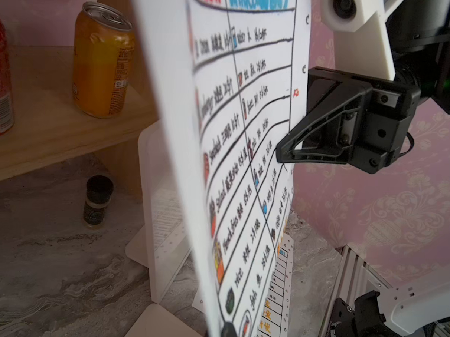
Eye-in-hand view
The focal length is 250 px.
Query: Hey, how wide's the orange can at (103,28)? [millimetres] A rough figure will do.
Result: 64 millimetres
Query: Can you tell how far the sheet at (224,28) is from the camera? [millimetres] A rough figure will do.
Result: 93 millimetres
Query: Report the depth value at the orange can at (103,28). [millimetres] A rough figure will do.
Result: 271 millimetres
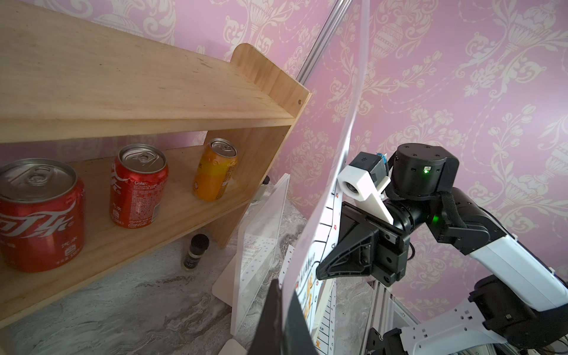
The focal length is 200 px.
Query: Can you tell how far the orange can at (217,161) is from the camera? [millimetres] A rough figure will do.
Result: 358 millimetres
Query: Report the depth value at the small dark bottle at (200,240). [millimetres] A rough figure will do.
Result: 471 millimetres
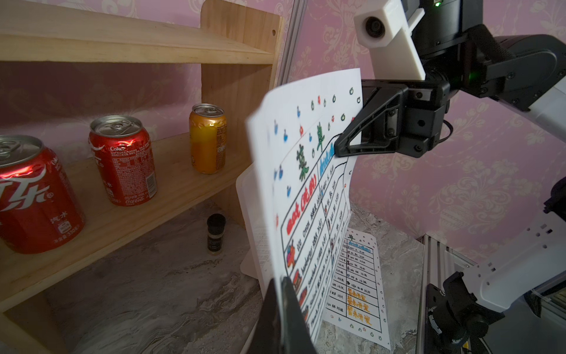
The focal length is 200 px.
Query: Can you tell how far the orange can at (207,119) is from the camera? [millimetres] A rough figure will do.
Result: 333 millimetres
Query: Report the depth value at the sheet at (305,112). [millimetres] A rough figure will do.
Result: 127 millimetres
